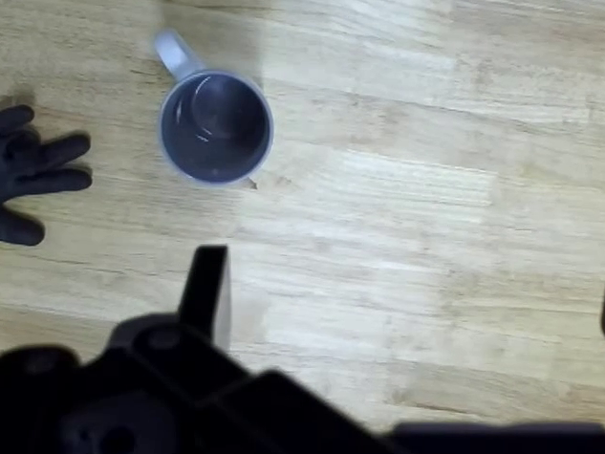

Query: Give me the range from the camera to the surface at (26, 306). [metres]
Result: 0.669
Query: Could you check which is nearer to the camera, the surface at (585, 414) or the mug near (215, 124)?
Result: mug near (215, 124)
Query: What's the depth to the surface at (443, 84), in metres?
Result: 0.623
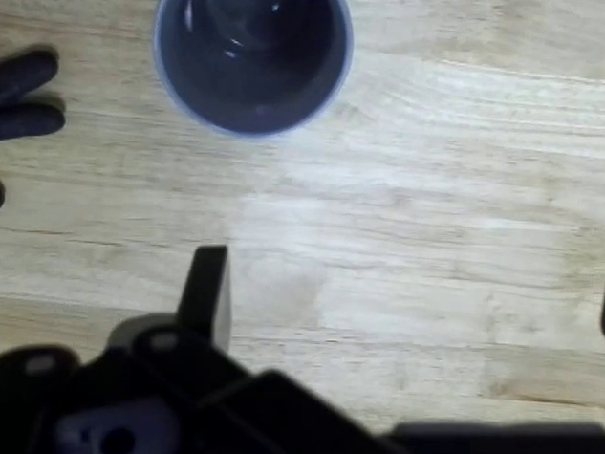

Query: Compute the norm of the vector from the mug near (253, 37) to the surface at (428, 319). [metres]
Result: 0.242
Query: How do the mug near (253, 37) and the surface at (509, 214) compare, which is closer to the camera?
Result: mug near (253, 37)
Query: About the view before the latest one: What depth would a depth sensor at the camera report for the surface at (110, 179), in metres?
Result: 0.633
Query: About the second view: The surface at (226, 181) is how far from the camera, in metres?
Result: 0.454
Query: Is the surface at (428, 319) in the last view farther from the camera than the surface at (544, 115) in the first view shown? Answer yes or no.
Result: no
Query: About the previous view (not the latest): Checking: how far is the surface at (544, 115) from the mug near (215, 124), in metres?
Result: 0.297
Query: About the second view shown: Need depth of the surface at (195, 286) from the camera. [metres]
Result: 0.137
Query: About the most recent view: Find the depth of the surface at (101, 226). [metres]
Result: 0.464
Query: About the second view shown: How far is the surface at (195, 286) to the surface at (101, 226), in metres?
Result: 0.346
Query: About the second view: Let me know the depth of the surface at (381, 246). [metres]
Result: 0.482
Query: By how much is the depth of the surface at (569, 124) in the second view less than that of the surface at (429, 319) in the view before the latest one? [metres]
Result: 0.252
